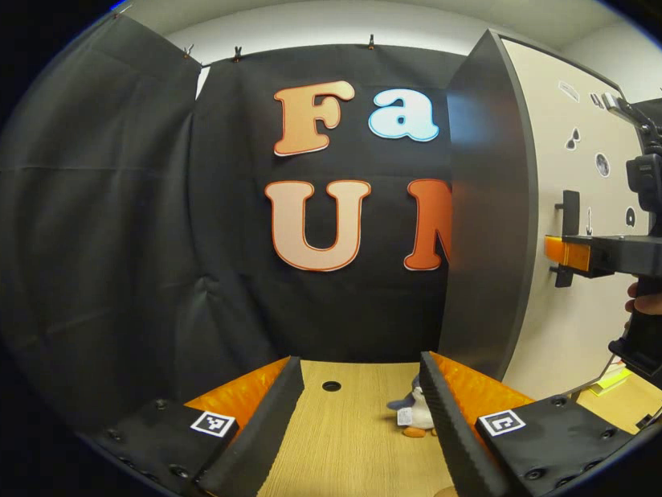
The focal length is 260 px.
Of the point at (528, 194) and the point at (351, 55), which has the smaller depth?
point at (528, 194)

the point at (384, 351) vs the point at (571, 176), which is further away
point at (384, 351)

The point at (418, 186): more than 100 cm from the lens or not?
no

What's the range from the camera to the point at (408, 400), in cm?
46.7

